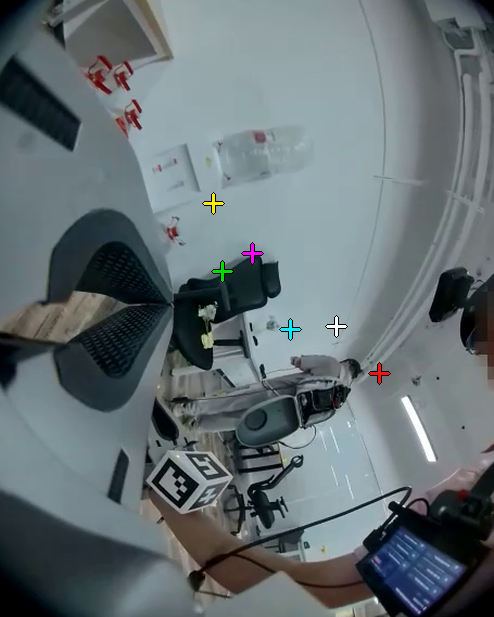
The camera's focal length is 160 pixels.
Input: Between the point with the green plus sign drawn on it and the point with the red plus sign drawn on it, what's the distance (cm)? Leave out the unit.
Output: 425
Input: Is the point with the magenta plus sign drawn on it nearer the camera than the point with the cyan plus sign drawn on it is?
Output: Yes
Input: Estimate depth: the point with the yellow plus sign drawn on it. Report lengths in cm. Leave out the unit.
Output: 95
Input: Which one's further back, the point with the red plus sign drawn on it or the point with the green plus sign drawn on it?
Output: point with the red plus sign drawn on it
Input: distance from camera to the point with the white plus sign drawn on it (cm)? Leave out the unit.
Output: 240
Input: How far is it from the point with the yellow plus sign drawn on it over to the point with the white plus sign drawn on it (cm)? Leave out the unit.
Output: 240
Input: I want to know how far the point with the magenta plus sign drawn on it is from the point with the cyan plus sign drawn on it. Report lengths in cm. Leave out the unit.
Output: 128
